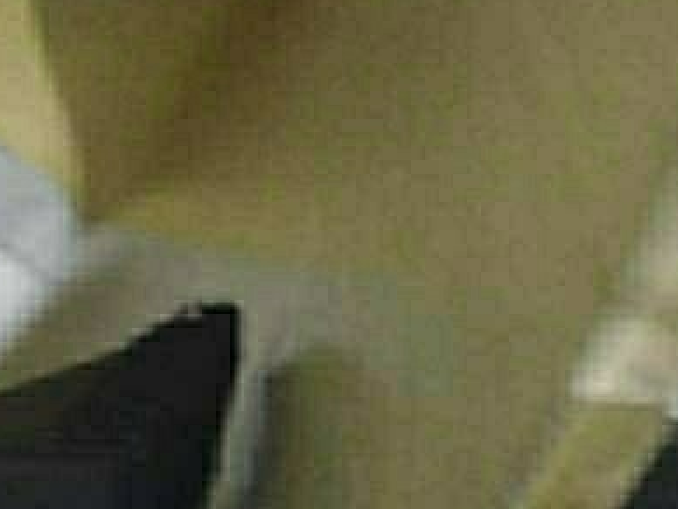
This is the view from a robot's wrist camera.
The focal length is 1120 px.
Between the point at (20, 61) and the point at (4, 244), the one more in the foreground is the point at (20, 61).
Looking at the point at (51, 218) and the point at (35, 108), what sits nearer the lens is the point at (35, 108).
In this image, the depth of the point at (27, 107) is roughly 548 mm.
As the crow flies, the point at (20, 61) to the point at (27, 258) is 602 mm.
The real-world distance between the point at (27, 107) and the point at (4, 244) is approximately 593 mm.
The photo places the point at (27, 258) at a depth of 1103 mm.
